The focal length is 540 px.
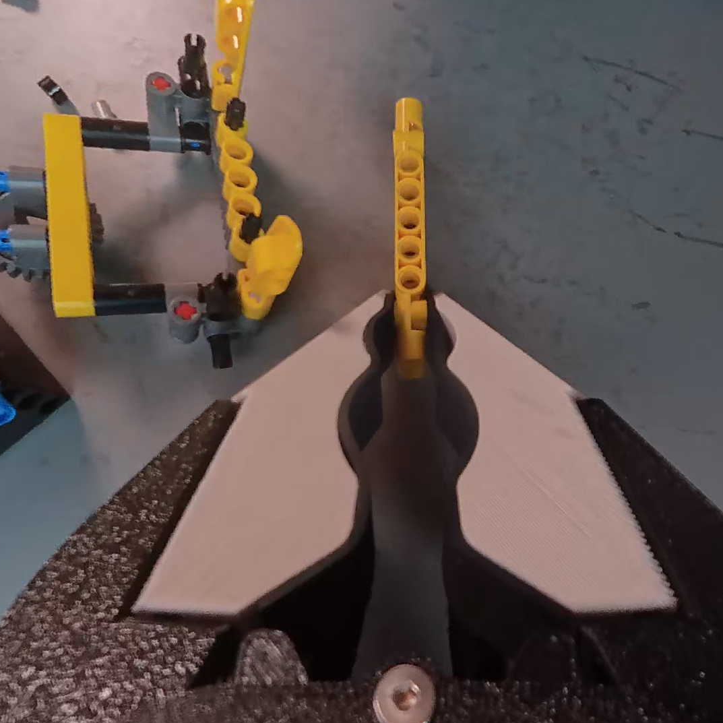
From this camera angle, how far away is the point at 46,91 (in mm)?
169

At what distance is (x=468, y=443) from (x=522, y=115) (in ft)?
0.390

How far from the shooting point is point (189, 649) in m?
0.063

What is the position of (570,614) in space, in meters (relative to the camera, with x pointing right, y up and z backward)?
(0.025, -0.030, -0.061)

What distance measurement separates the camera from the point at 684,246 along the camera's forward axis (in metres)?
0.155

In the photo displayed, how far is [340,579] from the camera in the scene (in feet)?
0.231

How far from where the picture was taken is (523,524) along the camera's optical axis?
0.072 meters

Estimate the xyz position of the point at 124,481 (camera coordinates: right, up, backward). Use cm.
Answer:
(-6.0, -3.1, -14.9)

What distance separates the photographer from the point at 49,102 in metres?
0.175

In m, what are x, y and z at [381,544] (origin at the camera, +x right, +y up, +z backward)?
(0.007, -0.048, -0.142)

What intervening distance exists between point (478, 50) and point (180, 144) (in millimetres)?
99

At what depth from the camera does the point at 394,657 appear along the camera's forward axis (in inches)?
5.33

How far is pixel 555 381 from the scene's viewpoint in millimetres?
99

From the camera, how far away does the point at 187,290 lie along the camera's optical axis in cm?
14.3
